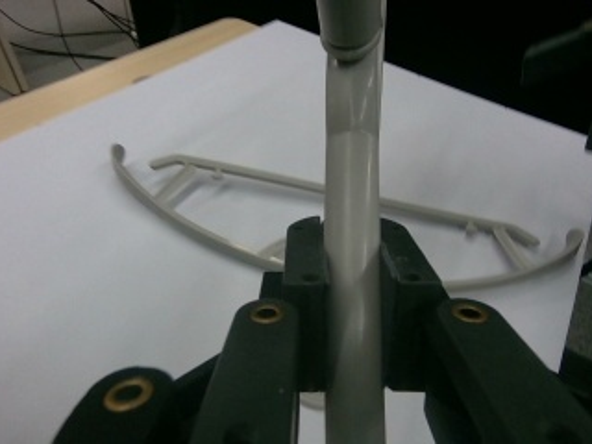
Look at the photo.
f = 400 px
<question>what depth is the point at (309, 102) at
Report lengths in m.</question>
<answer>Approx. 0.485 meters.</answer>
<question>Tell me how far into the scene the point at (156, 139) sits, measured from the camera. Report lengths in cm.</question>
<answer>Approx. 40.9 centimeters.</answer>
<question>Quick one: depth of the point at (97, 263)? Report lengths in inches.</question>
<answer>Approx. 12.0 inches.</answer>
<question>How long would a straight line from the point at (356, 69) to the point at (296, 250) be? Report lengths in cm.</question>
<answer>Approx. 5.5 centimeters.</answer>
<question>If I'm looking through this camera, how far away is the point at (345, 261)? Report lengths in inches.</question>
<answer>Approx. 3.7 inches.</answer>
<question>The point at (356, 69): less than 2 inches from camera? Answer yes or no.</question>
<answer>No.</answer>
